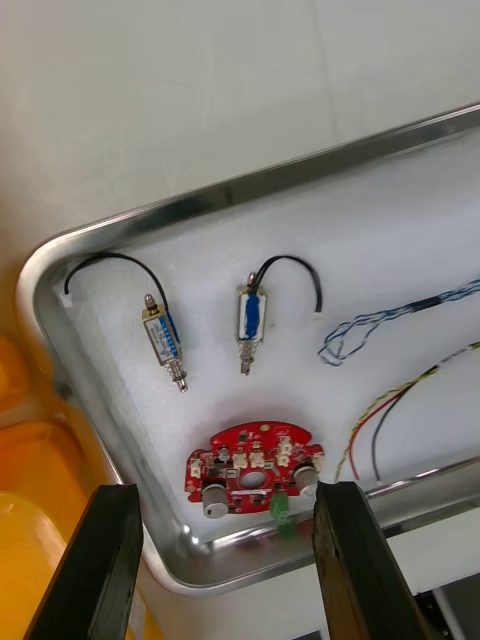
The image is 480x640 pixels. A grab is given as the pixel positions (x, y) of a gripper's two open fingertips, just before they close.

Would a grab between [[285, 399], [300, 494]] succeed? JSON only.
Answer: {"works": true}

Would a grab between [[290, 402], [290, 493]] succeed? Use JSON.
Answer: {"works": true}

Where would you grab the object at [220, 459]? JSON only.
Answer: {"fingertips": [[205, 424], [326, 460]]}

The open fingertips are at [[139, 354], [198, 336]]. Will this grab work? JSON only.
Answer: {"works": true}

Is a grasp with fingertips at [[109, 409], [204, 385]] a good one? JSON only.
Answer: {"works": false, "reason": "slips"}

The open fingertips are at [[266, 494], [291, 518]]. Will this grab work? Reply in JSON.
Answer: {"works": false, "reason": "slips"}

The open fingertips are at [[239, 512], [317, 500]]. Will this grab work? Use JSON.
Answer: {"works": true}

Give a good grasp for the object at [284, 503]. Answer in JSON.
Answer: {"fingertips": [[256, 510], [300, 505]]}

